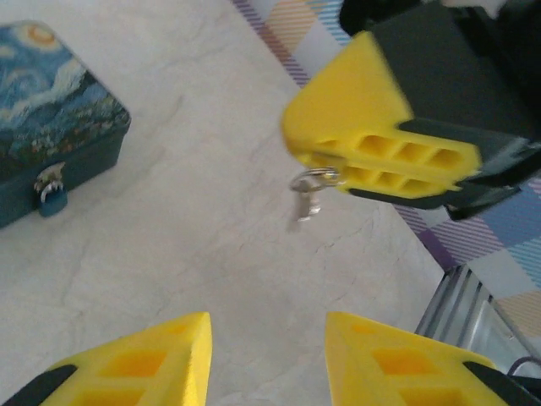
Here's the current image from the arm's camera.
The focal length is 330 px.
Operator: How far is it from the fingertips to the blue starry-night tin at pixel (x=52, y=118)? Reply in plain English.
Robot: 26.9 cm, roughly.
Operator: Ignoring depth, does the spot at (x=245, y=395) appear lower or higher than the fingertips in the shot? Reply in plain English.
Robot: In the shot, the spot at (x=245, y=395) appears lower than the fingertips.
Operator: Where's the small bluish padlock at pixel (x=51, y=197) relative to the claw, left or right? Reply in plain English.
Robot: The answer is left.
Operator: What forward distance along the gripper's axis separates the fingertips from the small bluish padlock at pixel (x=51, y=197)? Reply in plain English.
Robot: 19.2 cm from the fingertips.
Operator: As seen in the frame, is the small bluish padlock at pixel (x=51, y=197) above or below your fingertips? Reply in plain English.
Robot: The small bluish padlock at pixel (x=51, y=197) appears above the fingertips in the frame.
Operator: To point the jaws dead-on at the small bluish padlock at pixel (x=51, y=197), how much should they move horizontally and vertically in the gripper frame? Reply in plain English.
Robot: The gripper should go 18.6 cm left and 4.8 cm down.
